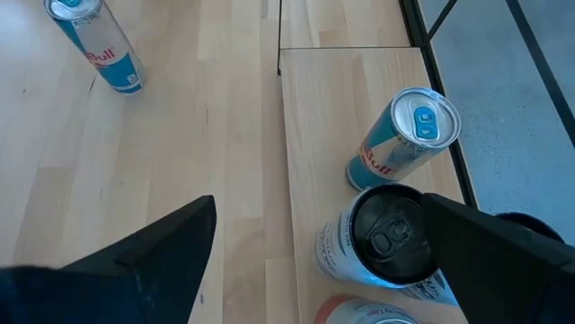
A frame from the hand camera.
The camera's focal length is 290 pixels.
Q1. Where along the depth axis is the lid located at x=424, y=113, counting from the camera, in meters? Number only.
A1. 0.215

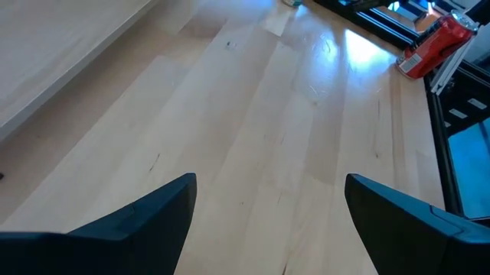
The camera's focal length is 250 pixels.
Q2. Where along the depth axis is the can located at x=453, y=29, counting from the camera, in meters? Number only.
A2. 0.427

